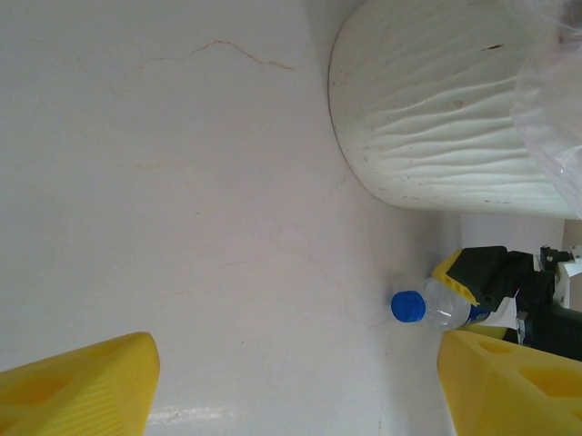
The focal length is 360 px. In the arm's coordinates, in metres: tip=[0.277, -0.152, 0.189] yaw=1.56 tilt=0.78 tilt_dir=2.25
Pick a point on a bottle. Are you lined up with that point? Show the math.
Bottle: pixel (436, 308)
Going straight down, the gripper lands at: (136, 276)
Gap right in the picture ~ 0.260 m
Gap up in the picture ~ -0.049 m
Picture right, in the arm's axes = (cos(yaw), sin(yaw)) = (cos(1.56), sin(1.56)) = (0.011, 1.000)
Picture up, in the arm's axes = (-sin(yaw), cos(yaw)) = (-1.000, 0.011)
Move = gap right * picture right + gap up * picture up = 0.260 * (0.011, 1.000) + (-0.049) * (-1.000, 0.011) = (0.052, 0.259) m
Target = tip + move = (0.277, -0.152) + (0.052, 0.259) = (0.329, 0.107) m
Length of the move = sqrt(0.052**2 + 0.259**2) = 0.264 m
Lined up (within 0.02 m)? 0.264 >= 0.02, so no
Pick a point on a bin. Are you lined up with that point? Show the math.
Bin: pixel (436, 118)
Going straight down, the gripper lands at: (136, 276)
Gap right in the picture ~ 0.169 m
Gap up in the picture ~ 0.105 m
Picture right, in the arm's axes = (cos(yaw), sin(yaw)) = (cos(1.56), sin(1.56)) = (0.011, 1.000)
Picture up, in the arm's axes = (-sin(yaw), cos(yaw)) = (-1.000, 0.011)
Move = gap right * picture right + gap up * picture up = 0.169 * (0.011, 1.000) + 0.105 * (-1.000, 0.011) = (-0.103, 0.170) m
Target = tip + move = (0.277, -0.152) + (-0.103, 0.170) = (0.174, 0.018) m
Length of the move = sqrt((-0.103)**2 + 0.170**2) = 0.199 m
Lined up (within 0.02 m)? 0.199 >= 0.02, so no
